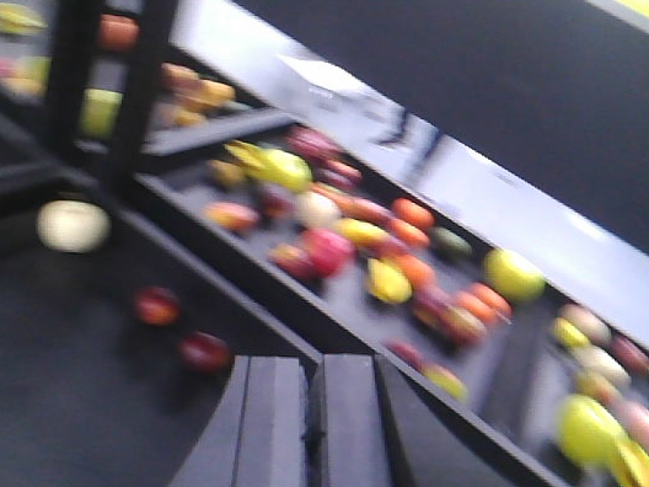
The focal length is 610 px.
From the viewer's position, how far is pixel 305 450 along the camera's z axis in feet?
0.325

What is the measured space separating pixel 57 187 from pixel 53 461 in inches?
19.84

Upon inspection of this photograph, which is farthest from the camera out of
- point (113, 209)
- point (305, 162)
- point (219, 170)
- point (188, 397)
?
point (305, 162)

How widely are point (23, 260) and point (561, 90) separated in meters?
0.842

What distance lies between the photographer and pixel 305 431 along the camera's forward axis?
4.06 inches

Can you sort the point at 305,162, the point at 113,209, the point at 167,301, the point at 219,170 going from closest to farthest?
the point at 167,301 < the point at 113,209 < the point at 219,170 < the point at 305,162

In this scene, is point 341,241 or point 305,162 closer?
point 341,241

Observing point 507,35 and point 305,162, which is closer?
point 507,35

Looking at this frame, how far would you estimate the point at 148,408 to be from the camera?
807 mm

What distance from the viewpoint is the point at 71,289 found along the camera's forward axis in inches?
36.31

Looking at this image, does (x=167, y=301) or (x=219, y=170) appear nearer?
(x=167, y=301)

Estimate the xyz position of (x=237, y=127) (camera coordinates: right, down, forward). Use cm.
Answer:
(-21.7, -29.0, 150.7)

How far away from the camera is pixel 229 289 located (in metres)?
0.975

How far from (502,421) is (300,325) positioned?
1.281ft

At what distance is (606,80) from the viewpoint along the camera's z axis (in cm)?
32.5

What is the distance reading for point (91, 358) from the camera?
0.832m

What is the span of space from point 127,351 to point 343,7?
655 millimetres

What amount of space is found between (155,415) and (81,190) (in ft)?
1.447

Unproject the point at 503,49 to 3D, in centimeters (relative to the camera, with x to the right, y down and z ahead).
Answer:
(9.9, -10.7, 34.0)

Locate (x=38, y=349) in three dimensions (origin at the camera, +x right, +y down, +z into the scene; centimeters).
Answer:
(-38.2, 14.2, 80.6)

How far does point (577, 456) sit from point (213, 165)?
0.973 metres

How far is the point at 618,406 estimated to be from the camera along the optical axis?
131.5 cm

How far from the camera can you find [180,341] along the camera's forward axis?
93.6 centimetres
